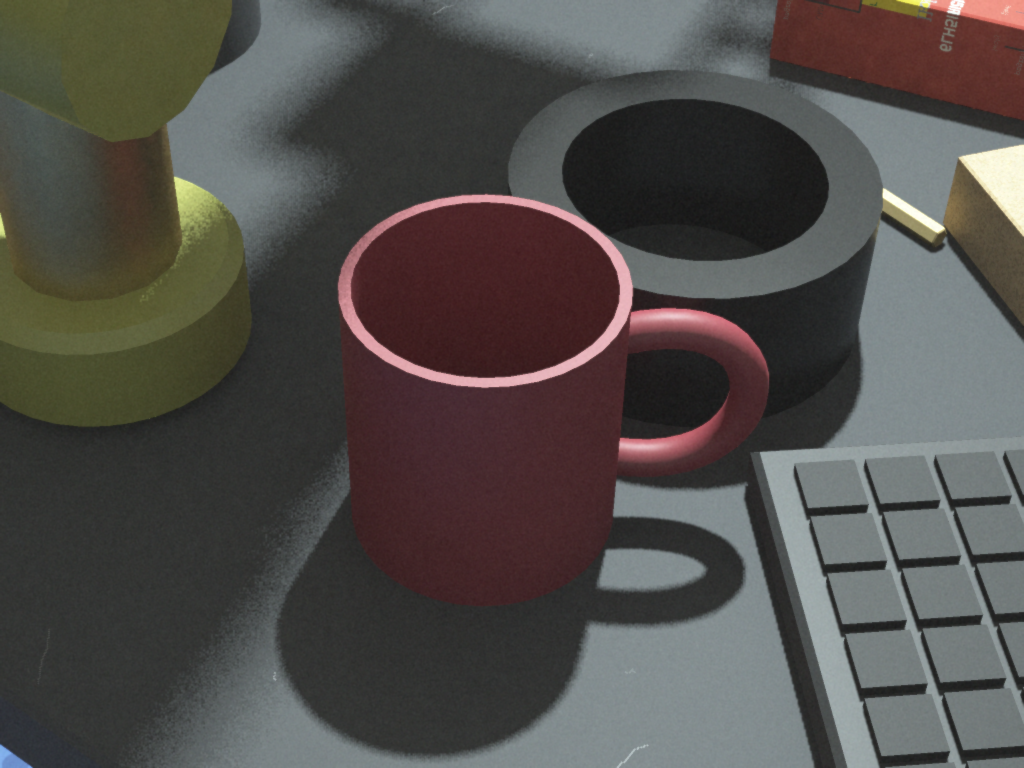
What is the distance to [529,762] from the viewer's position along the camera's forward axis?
1.383 feet

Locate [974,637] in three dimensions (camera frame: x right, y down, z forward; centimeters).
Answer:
(11.1, 6.1, 43.0)

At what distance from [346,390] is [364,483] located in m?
0.026

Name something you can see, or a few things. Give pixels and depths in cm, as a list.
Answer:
- mug (519, 444): 41.6 cm

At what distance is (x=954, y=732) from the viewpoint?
412 millimetres

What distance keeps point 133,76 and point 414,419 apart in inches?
4.29

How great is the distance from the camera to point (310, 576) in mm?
461

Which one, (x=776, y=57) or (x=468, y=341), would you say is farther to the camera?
(x=776, y=57)

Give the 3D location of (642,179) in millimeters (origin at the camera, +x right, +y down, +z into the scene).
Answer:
(41, -64, 555)

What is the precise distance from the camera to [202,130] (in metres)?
0.601

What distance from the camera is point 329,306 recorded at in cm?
53.7

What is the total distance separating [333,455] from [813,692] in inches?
5.85

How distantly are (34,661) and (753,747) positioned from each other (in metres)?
0.177

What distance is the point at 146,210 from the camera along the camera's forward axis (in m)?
0.475

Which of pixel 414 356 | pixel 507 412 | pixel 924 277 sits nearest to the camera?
pixel 507 412

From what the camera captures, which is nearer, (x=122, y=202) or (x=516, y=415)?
(x=516, y=415)

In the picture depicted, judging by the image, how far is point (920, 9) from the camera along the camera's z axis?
60.2 centimetres

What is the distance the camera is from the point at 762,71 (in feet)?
2.076
